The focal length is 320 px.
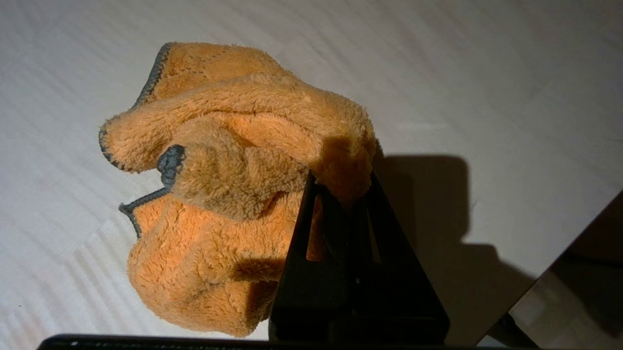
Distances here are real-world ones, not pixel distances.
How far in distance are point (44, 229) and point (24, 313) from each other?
52 millimetres

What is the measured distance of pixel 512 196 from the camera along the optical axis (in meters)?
0.193

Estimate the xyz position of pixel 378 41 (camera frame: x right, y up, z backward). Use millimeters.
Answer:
(43, 90, -207)

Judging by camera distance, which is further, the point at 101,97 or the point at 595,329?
the point at 595,329

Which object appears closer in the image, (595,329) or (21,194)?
(21,194)

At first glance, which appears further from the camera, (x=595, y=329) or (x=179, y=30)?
(x=595, y=329)

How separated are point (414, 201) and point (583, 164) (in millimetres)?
107

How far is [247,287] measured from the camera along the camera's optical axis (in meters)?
0.123

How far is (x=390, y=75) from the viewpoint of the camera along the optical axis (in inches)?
8.03

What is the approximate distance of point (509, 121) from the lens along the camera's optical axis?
7.82 inches

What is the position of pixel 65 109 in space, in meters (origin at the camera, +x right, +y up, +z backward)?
(-0.166, 0.047, -0.208)

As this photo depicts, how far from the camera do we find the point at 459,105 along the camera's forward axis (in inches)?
7.90

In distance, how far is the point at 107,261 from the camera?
0.195 meters

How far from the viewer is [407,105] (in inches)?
7.93

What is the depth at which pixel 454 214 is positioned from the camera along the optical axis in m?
0.192

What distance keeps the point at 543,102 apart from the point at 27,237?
33.9 cm

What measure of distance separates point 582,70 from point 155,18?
11.17 inches
